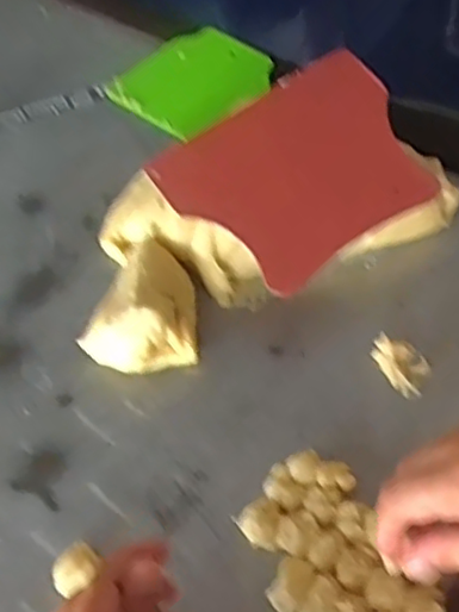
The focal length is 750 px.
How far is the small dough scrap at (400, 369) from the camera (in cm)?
49.2
